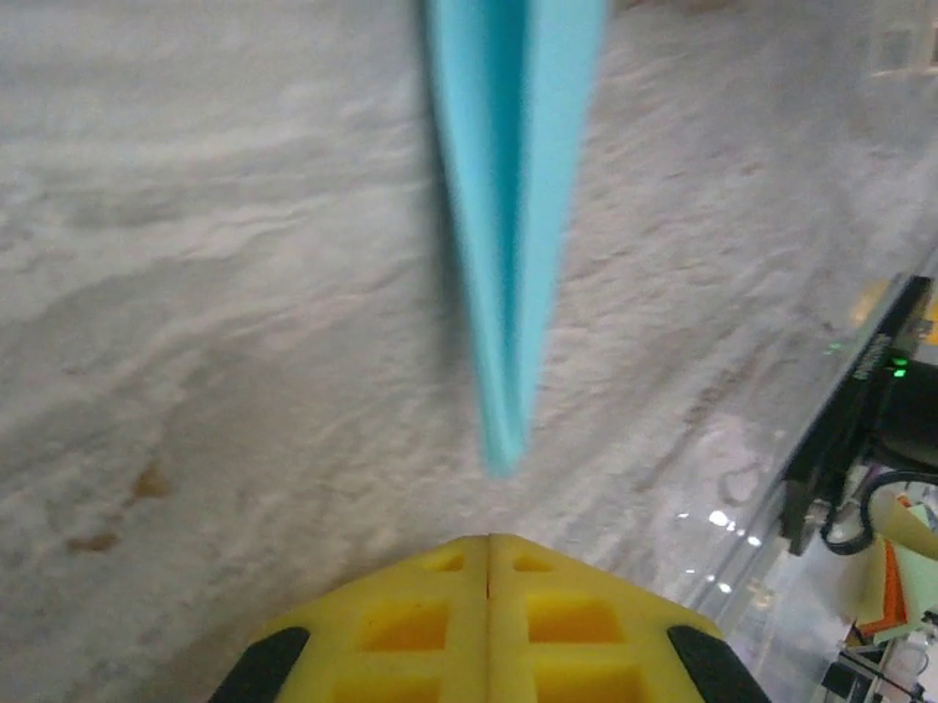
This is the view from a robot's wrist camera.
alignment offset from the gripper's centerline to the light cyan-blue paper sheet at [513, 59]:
right: 0.1 in, up: 2.9 in
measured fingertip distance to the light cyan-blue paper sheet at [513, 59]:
2.9 in
